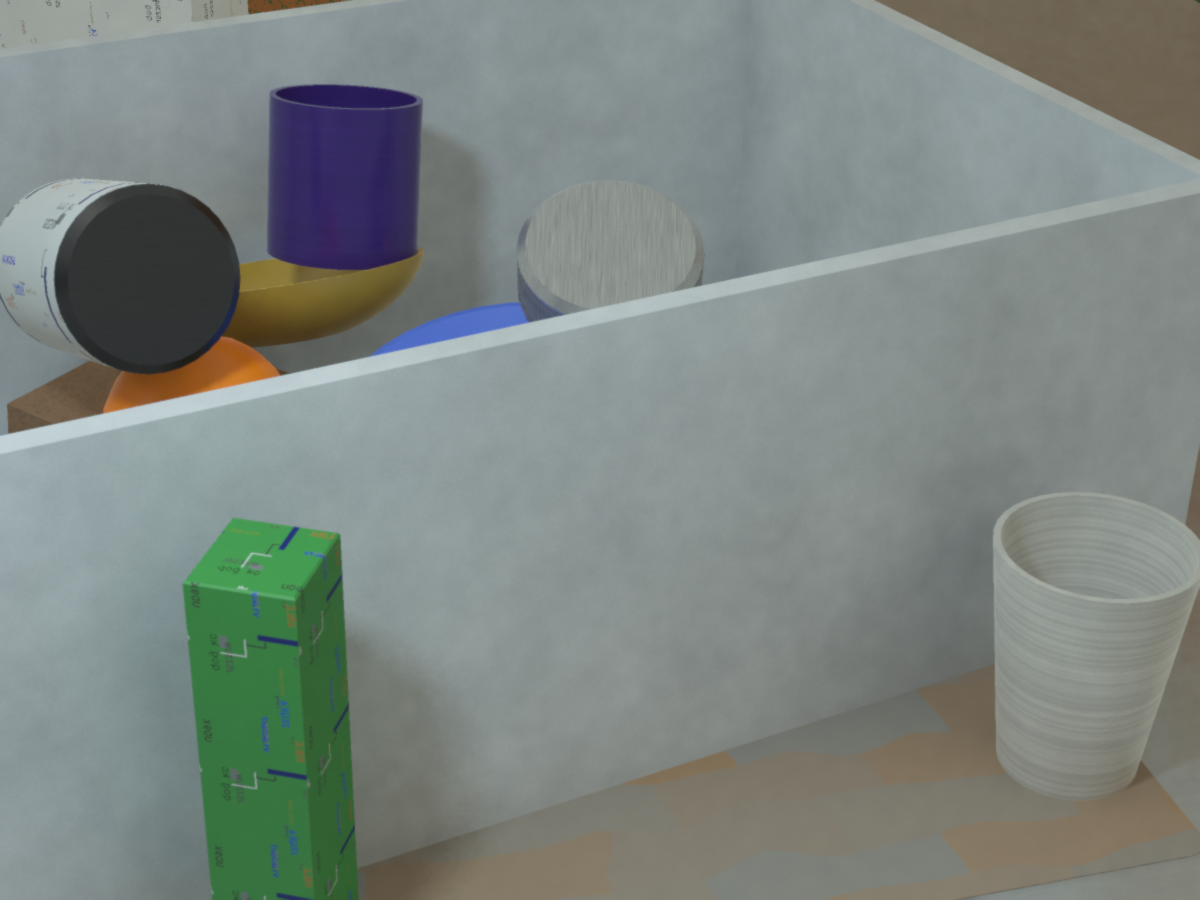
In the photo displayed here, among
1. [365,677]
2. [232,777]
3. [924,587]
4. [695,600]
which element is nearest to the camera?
[232,777]

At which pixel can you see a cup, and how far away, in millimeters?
(1082, 646), 850 millimeters

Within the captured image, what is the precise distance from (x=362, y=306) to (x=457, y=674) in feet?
0.845

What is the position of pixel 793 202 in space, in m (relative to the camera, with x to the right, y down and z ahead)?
(0.112, -0.143, 1.233)

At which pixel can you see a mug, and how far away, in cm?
[343, 175], 101.5 cm

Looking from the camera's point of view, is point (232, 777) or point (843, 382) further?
point (843, 382)

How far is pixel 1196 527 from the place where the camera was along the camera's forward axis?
1.096m

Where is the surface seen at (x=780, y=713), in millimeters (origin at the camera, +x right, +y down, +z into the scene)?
(79, 115, 931)

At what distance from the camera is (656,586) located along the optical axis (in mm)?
862

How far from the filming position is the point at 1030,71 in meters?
1.707

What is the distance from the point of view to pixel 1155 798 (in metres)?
0.901

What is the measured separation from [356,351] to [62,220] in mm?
392

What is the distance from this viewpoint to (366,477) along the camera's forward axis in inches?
30.33

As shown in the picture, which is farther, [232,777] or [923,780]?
[923,780]

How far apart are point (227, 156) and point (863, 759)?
46.5 centimetres

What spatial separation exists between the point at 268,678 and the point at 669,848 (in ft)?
0.756

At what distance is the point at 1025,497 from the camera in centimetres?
94.4

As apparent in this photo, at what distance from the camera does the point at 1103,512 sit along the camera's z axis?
908 millimetres

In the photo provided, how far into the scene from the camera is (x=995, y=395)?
90.6 cm
